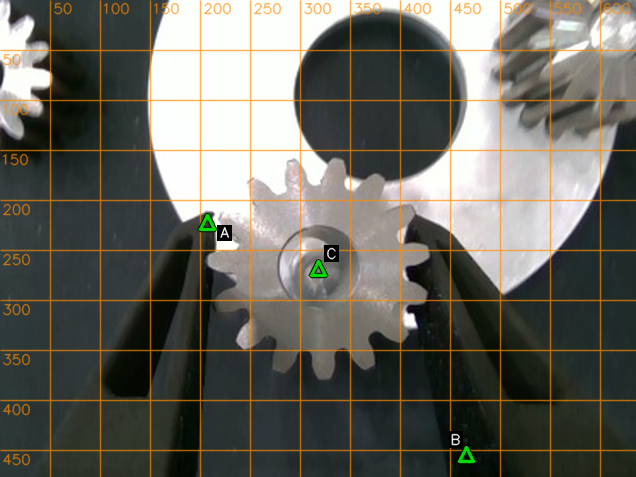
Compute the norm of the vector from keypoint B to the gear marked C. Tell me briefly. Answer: That's roughly 4.1 cm.
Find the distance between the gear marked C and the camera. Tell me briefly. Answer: Roughly 10.7 cm from the viewpoint.
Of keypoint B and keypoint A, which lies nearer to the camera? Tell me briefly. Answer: Keypoint B is nearer.
